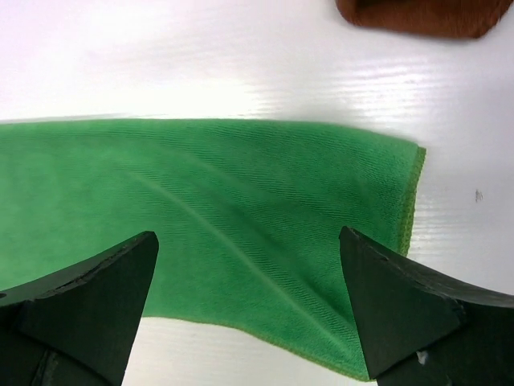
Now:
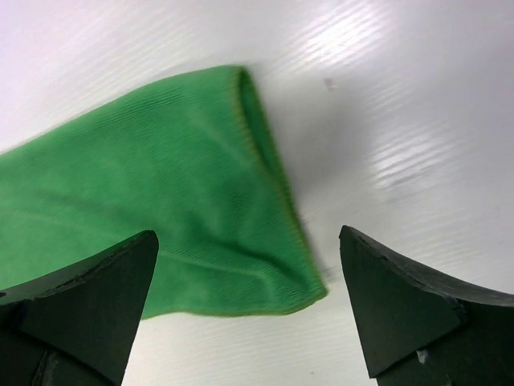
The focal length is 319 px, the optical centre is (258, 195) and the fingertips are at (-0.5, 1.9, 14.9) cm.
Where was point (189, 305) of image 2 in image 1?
[253, 327]
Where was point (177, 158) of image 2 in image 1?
[316, 195]
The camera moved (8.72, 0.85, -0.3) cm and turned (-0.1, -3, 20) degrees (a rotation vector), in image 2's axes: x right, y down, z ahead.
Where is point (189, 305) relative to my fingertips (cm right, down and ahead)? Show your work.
Match in image 1: (253, 327)
Lens distortion: small
With the camera's turn undone = (253, 327) rotated by (0.1, 3, -20) degrees = (315, 318)
Shift in x = 315 − 189 = 126 px
Pixels from centre = 315 − 258 = 57 px
Depth = (focal length × move right − pixels from centre × move ahead) ÷ shift = (319 × 8.72 − 57 × (-0.3)) ÷ 126 = (2781.68 − (-17.1)) ÷ 126 = 2798.78 ÷ 126 = 22.2 cm
Right of the camera = (x − centre x) × depth ÷ focal length = (189 − 258) × 22.2 ÷ 319 = -4.8 cm
Down from the camera = (y − centre y) × depth ÷ focal length = (305 − 195) × 22.2 ÷ 319 = 7.7 cm
Offset = (right, down, depth) − fingertips = (-4.8, 7.7, 22.2) − (-0.5, 1.9, 14.9) = (-4.3, 5.8, 7.3) cm
Between the fingers? no
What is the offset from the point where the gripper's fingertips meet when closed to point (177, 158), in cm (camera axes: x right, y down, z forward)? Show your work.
Match in image 1: (316, 195)
Lens distortion: small
With the camera's turn undone = (316, 195) rotated by (0.1, 3, -20) degrees = (329, 171)
Shift in x = 329 − 177 = 152 px
Pixels from centre = 329 − 258 = 71 px
Depth = (focal length × move right − pixels from centre × move ahead) ÷ shift = (319 × 8.72 − 71 × (-0.3)) ÷ 152 = (2781.68 − (-21.3)) ÷ 152 = 2802.98 ÷ 152 = 18.4 cm
Right of the camera = (x − centre x) × depth ÷ focal length = (177 − 258) × 18.4 ÷ 319 = -4.7 cm
Down from the camera = (y − centre y) × depth ÷ focal length = (158 − 195) × 18.4 ÷ 319 = -2.1 cm
Offset = (right, down, depth) − fingertips = (-4.7, -2.1, 18.4) − (-0.5, 1.9, 14.9) = (-4.2, -4.0, 3.5) cm
Between the fingers? no
